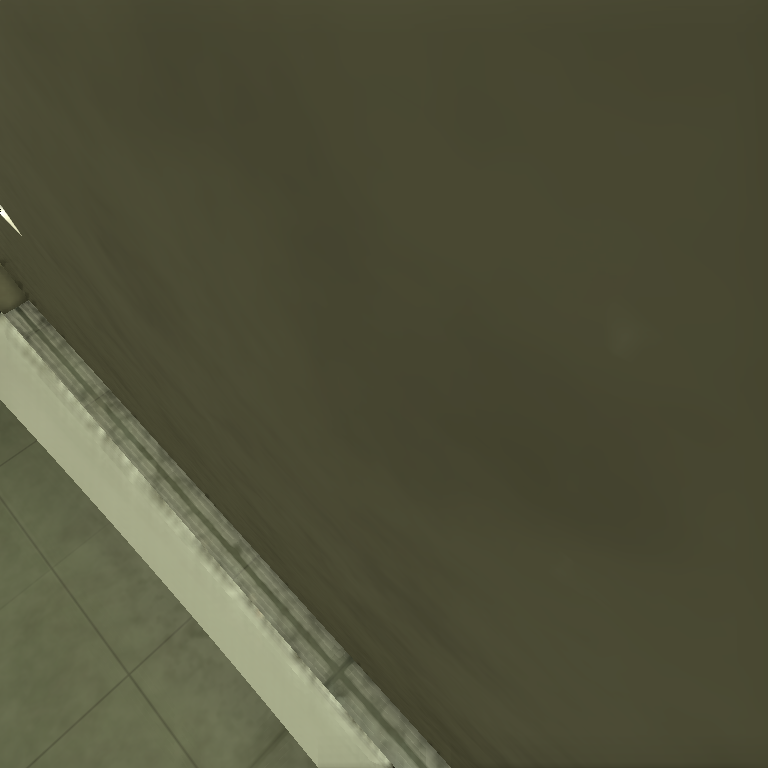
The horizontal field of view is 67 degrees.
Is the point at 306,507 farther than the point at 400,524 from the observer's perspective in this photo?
Yes

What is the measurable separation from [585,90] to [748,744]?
0.799ft

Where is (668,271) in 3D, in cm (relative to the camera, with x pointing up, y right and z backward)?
(2.3, 5.7, -11.7)

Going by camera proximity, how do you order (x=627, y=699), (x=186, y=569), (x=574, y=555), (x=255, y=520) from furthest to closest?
1. (x=255, y=520)
2. (x=627, y=699)
3. (x=574, y=555)
4. (x=186, y=569)

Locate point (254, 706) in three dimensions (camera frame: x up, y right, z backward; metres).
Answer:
(-0.856, -0.344, -1.543)

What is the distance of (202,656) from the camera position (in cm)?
160.0

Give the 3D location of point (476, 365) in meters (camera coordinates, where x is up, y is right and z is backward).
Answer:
(0.006, 0.030, -0.191)

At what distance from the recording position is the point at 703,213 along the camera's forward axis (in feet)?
0.34

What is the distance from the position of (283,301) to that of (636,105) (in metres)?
0.20

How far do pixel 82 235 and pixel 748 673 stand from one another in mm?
600

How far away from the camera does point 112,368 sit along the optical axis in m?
1.33

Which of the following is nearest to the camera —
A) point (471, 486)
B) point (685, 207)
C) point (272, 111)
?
point (685, 207)

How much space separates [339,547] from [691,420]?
1.694 ft

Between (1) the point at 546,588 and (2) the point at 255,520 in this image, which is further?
(2) the point at 255,520

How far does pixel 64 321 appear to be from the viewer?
1.51m

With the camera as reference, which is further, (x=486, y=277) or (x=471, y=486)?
(x=471, y=486)

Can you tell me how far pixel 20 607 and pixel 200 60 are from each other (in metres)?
1.90

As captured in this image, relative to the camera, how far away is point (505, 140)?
12.6 centimetres

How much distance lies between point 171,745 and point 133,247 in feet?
4.98

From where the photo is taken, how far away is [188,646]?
161.1cm

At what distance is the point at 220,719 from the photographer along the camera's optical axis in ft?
5.00

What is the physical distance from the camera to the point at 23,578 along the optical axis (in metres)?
1.69

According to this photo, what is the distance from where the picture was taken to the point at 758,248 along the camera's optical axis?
0.331 ft
